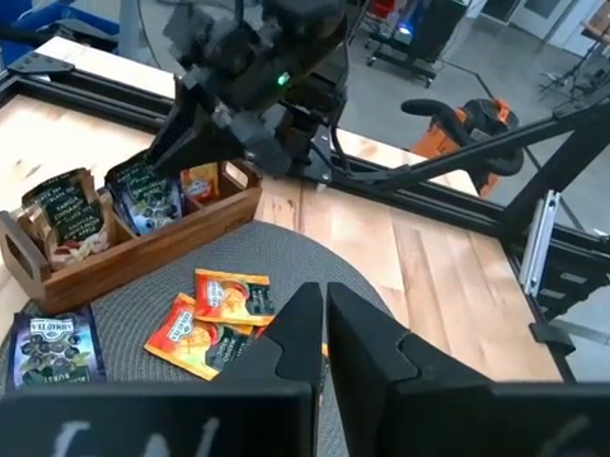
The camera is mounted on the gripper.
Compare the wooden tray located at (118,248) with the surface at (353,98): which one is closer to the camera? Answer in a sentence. Of the wooden tray located at (118,248) and the surface at (353,98), nearest the camera position is the wooden tray located at (118,248).
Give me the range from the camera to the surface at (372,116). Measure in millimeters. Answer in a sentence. The surface at (372,116) lies at roughly 2905 mm from the camera.
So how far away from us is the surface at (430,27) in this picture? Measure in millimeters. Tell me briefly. The camera depth at the surface at (430,27) is 3578 mm.
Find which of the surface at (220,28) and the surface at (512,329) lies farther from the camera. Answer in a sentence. Of the surface at (220,28) and the surface at (512,329), the more distant from the viewpoint is the surface at (512,329).
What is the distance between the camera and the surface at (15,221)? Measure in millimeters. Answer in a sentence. The distance from the camera to the surface at (15,221) comes out to 297 mm.
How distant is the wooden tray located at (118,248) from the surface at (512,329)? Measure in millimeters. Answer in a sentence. The segment joining the surface at (512,329) and the wooden tray located at (118,248) has a length of 466 mm.
